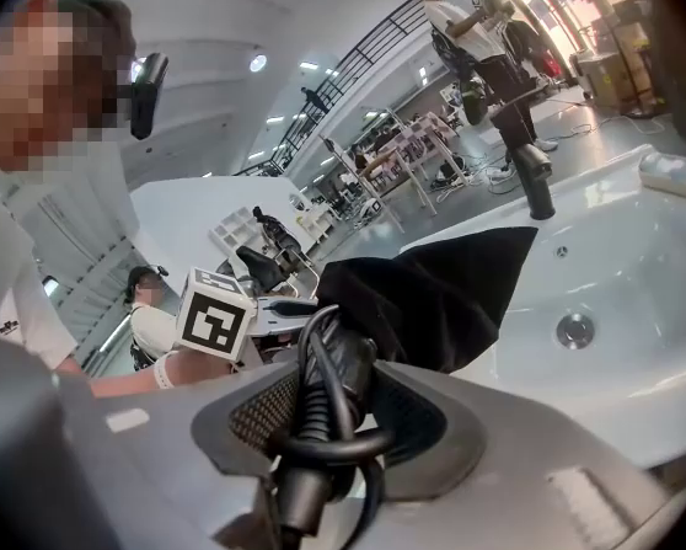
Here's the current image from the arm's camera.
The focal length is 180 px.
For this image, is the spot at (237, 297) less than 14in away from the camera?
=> yes
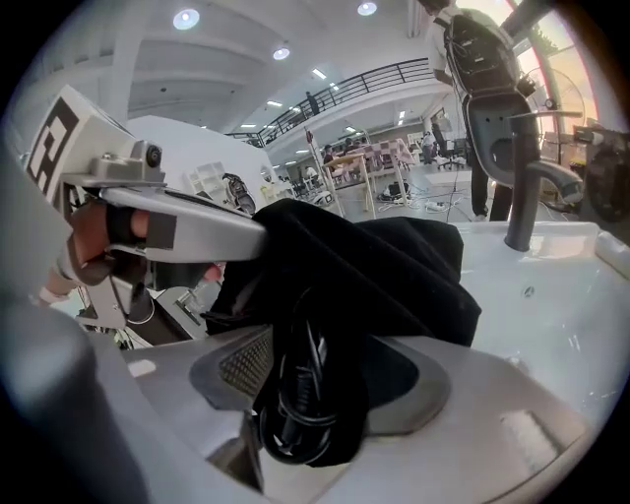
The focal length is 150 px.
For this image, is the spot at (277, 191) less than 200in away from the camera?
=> yes
